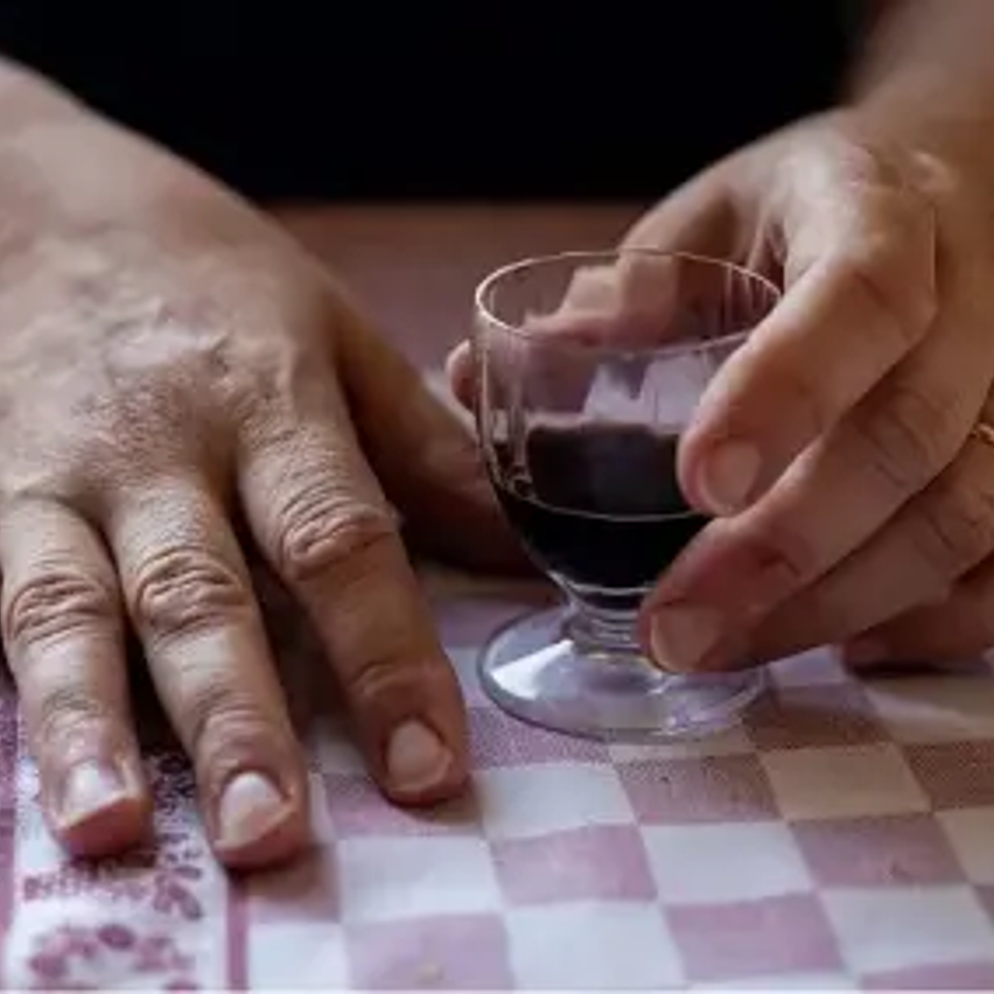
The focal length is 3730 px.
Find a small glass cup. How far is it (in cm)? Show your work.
Pixel: (603, 474)
Endpoints: (596, 736), (607, 253)
Span in the image = sqrt((607 - 596)^2 + (736 - 253)^2) = 483 px
True span: about 8.8 cm
Distance from the camera = focal length * true span / span in the image = 3730 * 8.8 / 483 = 68.0 cm
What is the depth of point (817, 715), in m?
0.681
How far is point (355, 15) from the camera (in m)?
0.926
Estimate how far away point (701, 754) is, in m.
0.665
